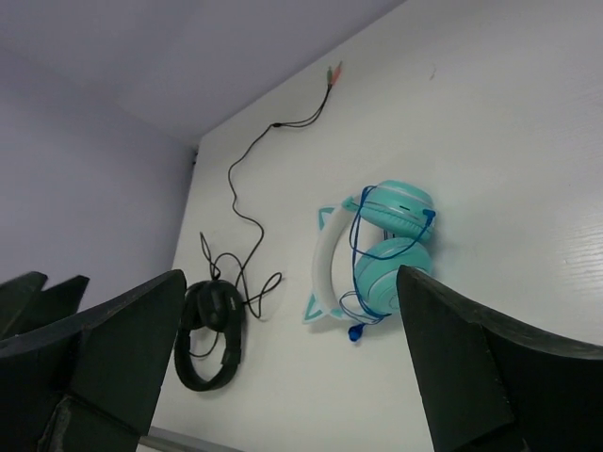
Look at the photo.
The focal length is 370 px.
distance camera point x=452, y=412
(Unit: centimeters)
I'd say 9.6 cm.
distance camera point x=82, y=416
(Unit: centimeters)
I'd say 8.1 cm.
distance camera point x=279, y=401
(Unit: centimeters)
I'd say 50.8 cm.
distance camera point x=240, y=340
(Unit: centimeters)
I'd say 58.0 cm.
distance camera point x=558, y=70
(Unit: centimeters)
I'd say 39.7 cm.
